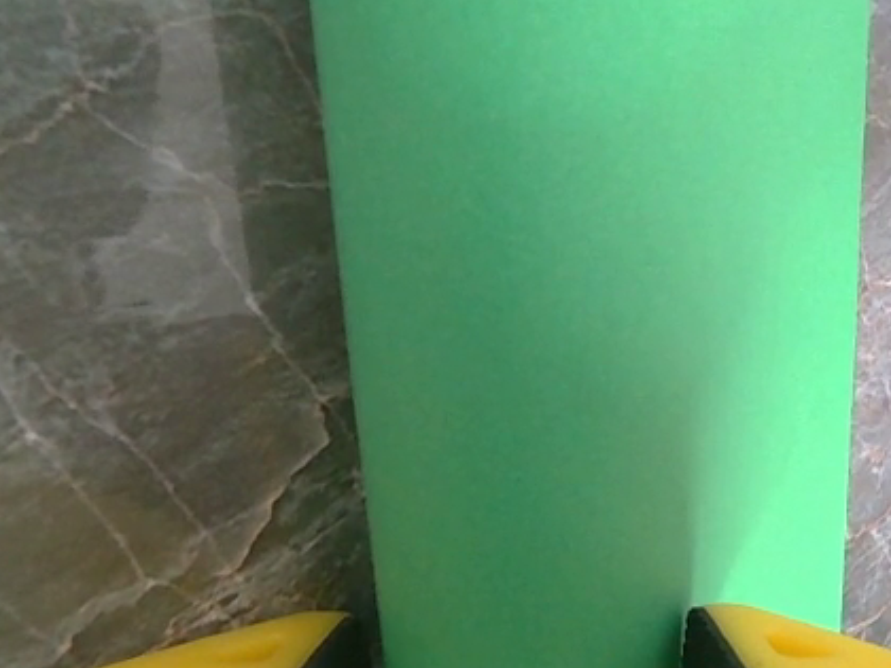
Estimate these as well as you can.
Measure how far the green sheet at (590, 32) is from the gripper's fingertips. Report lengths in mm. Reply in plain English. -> About 65 millimetres straight-line.
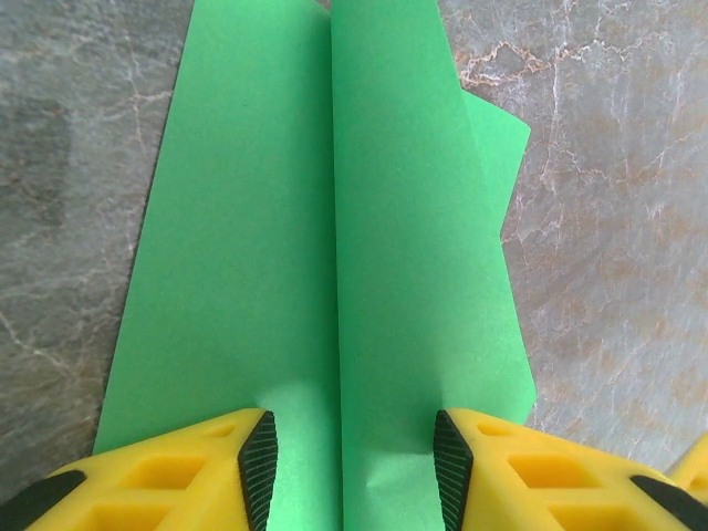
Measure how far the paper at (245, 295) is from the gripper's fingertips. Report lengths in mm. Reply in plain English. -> About 37 millimetres straight-line.
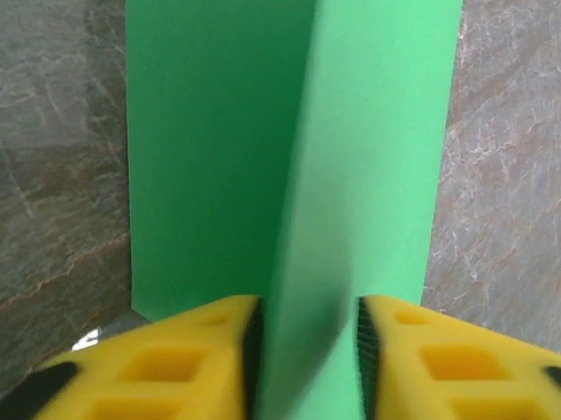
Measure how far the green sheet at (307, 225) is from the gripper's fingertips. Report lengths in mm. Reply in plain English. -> About 24 millimetres straight-line.
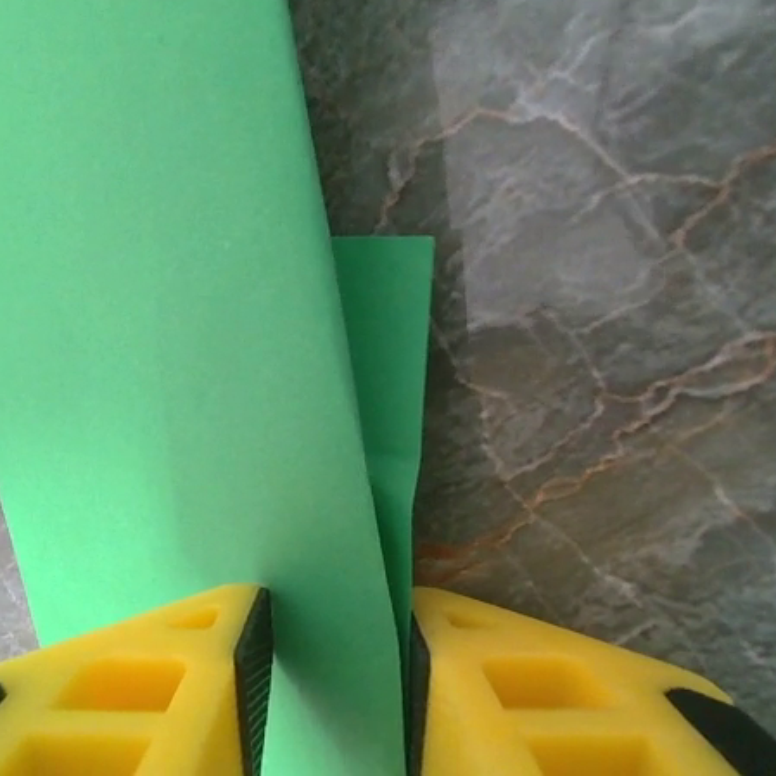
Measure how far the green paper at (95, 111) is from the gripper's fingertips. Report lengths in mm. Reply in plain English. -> About 74 millimetres straight-line.
